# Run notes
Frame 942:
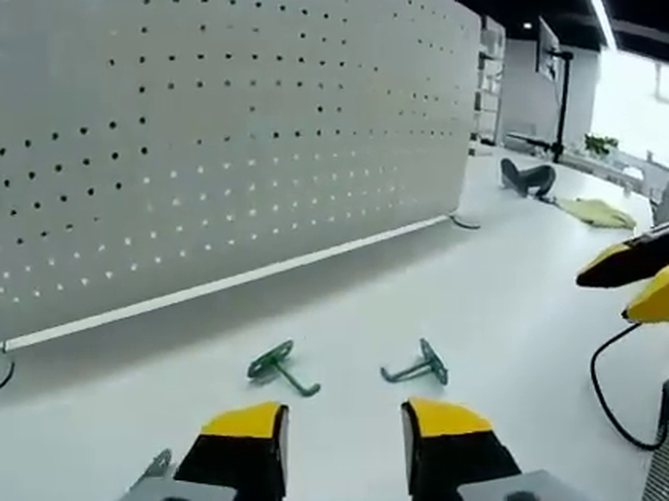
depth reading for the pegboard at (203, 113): 25.8 centimeters
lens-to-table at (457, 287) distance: 36.6 centimeters
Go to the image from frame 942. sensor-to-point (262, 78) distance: 27.7 centimeters
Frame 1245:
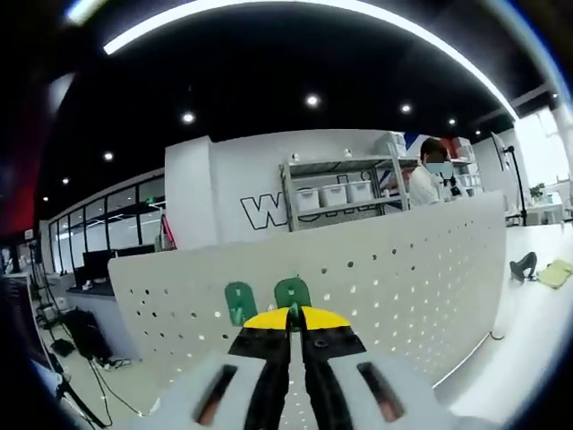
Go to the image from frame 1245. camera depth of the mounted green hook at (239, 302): 15.3 centimeters
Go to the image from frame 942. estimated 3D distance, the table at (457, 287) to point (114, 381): 35.7 centimeters
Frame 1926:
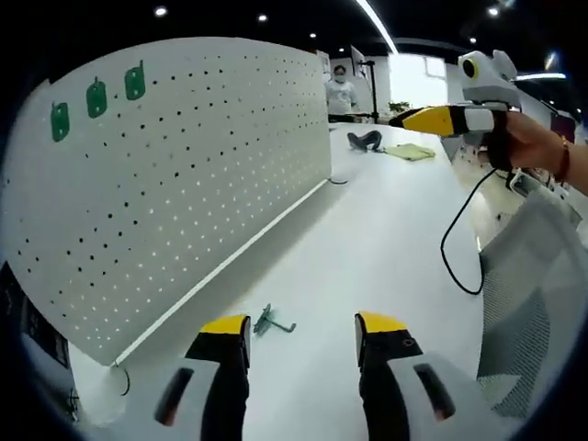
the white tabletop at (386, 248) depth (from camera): 30.7 centimeters
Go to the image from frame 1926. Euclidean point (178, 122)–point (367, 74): 236.3 centimeters
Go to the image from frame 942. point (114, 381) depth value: 20.8 centimeters
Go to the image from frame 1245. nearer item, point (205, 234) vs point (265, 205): point (205, 234)
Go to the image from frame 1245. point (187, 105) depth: 197.5 centimeters
